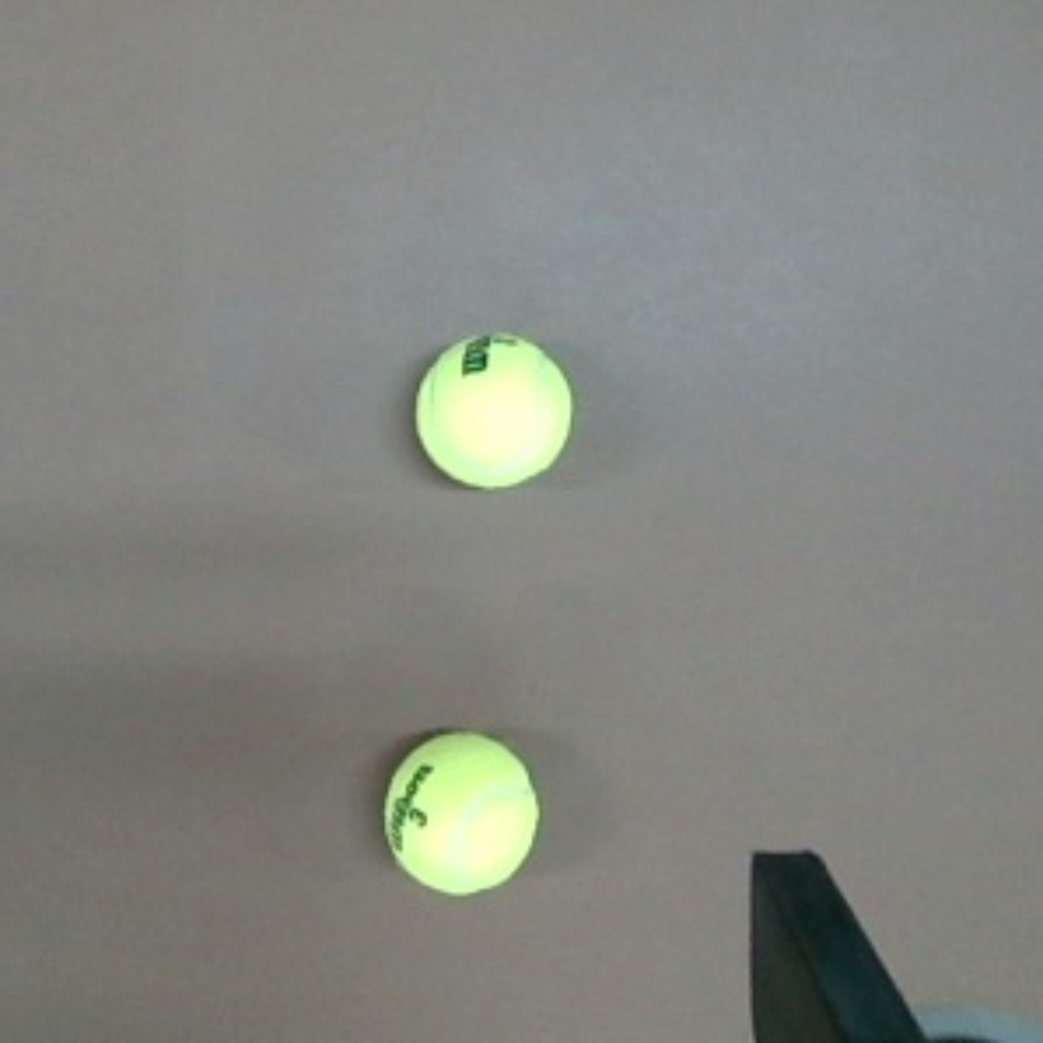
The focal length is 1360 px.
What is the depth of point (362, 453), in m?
0.628
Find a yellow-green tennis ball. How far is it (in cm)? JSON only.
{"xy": [460, 799], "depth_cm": 57.5}
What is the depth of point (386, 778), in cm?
63.2
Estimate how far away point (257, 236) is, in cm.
62.5
